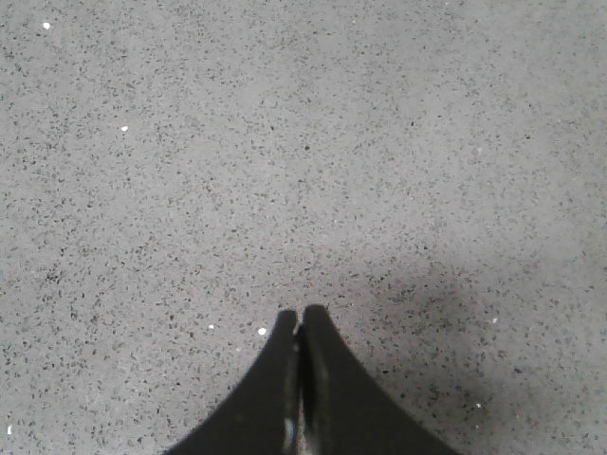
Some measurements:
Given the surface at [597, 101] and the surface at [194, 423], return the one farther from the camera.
The surface at [597, 101] is farther.

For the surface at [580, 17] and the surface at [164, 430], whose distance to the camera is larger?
The surface at [580, 17] is further away.

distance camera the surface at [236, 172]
The depth is 29.6 centimeters.

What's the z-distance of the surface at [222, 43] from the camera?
It's roughly 33.3 centimeters from the lens.

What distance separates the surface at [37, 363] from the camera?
24.9 centimeters from the camera.

